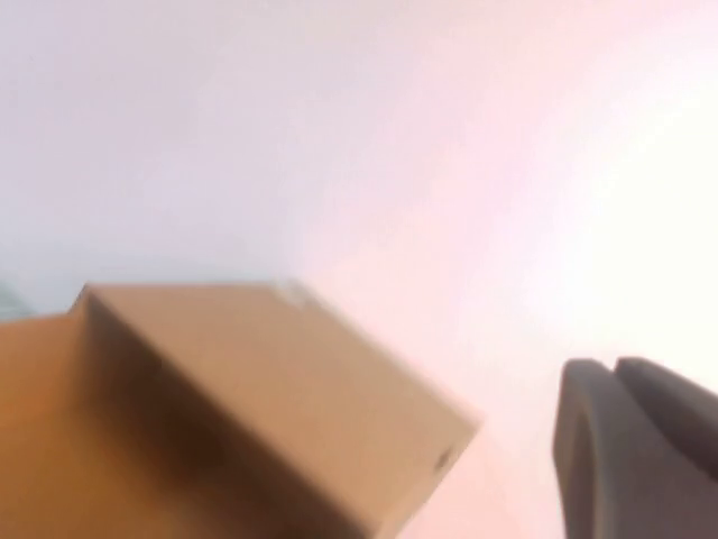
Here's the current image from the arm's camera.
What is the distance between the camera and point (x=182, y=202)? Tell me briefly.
Point (x=182, y=202) lies at roughly 70.4 centimetres from the camera.
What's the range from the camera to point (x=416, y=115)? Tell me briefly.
Point (x=416, y=115) has a depth from the camera of 63.7 centimetres.
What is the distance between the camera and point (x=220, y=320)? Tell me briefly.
Along the camera's viewing axis, point (x=220, y=320) is 57.7 centimetres out.
